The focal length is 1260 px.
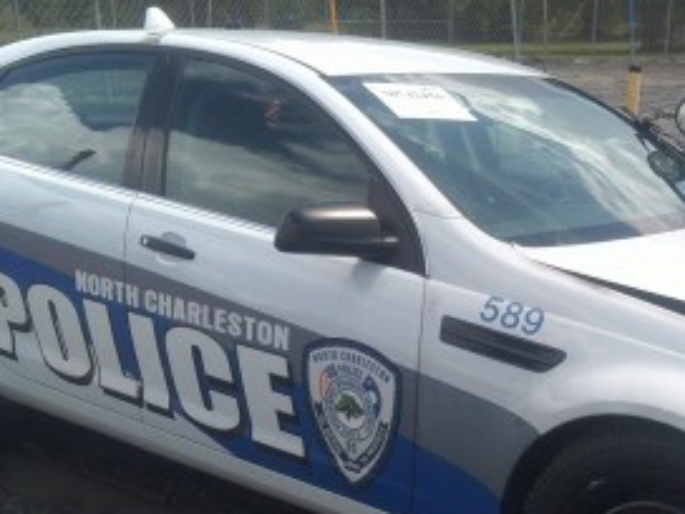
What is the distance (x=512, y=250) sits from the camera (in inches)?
134

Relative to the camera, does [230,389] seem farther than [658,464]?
Yes

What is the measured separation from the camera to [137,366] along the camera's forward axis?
4212 millimetres

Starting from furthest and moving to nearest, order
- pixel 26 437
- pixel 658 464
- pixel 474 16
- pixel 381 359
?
pixel 474 16 → pixel 26 437 → pixel 381 359 → pixel 658 464

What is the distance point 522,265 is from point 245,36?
1655 millimetres

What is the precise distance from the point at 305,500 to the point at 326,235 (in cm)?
84

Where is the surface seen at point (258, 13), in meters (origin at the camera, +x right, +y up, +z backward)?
(-1.47, 4.37, -23.82)

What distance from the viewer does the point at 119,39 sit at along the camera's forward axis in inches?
185

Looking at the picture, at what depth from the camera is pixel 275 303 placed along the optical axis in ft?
12.3

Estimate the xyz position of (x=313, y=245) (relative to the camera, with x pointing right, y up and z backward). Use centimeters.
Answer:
(-8, 3, -354)

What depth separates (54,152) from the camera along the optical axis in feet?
15.4

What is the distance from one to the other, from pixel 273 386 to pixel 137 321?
622mm

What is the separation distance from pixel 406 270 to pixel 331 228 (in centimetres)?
24

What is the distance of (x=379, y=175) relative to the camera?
12.1 feet

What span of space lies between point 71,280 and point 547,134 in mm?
1673

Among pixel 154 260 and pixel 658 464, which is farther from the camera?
pixel 154 260

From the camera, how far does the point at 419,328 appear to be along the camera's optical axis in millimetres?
3445

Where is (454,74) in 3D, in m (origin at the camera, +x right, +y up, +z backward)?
(0.38, 0.62, -4.34)

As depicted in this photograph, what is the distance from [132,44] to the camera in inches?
182

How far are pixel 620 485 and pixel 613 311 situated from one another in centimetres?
44

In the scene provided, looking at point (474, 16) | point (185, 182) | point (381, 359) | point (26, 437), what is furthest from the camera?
point (474, 16)

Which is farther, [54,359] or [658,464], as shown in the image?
[54,359]

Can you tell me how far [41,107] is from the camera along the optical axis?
4858 mm
